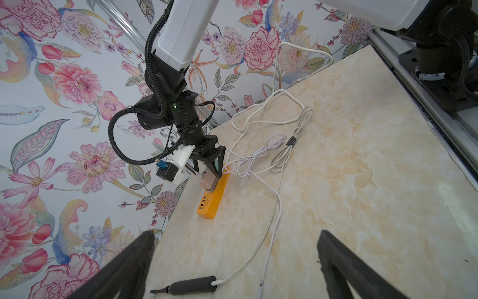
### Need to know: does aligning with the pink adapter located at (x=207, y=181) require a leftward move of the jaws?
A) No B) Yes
B) Yes

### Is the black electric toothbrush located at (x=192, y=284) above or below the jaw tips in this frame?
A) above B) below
B) below

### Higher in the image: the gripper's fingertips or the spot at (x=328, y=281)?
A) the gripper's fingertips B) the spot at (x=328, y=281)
A) the gripper's fingertips

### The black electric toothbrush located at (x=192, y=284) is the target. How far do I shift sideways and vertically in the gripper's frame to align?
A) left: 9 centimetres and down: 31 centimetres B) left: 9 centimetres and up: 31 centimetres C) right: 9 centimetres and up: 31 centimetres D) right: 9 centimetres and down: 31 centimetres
A) left: 9 centimetres and down: 31 centimetres

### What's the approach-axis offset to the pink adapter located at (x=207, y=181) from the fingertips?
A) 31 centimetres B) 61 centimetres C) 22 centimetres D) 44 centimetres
A) 31 centimetres

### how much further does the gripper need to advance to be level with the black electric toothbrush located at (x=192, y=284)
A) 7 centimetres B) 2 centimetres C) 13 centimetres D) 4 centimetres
C) 13 centimetres

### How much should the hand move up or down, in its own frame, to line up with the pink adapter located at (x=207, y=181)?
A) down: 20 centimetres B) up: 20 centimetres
A) down: 20 centimetres

